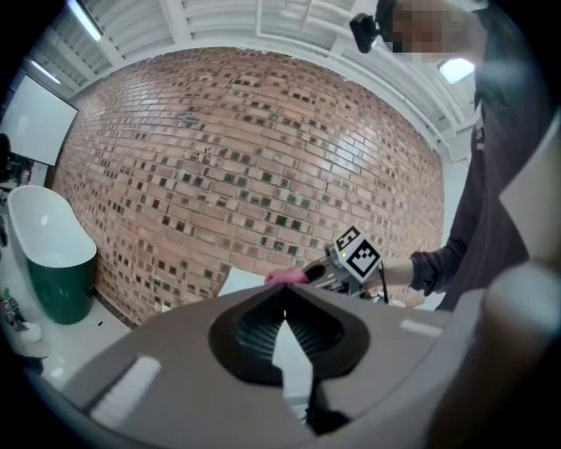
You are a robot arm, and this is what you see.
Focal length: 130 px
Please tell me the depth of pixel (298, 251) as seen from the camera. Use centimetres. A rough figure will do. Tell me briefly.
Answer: The camera is 65 cm from pixel (298, 251).
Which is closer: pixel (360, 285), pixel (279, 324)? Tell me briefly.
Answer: It looks like pixel (279, 324) is nearer.
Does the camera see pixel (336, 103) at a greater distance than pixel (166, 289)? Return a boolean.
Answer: True
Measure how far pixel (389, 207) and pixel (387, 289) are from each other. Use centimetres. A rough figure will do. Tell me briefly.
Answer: Roughly 60 cm in a straight line.
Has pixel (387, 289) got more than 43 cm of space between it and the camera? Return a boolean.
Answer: True
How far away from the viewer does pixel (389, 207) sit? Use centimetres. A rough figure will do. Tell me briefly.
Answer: 74 cm, roughly.
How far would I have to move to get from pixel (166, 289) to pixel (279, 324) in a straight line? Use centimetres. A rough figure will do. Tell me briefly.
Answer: Estimated: 85 cm.
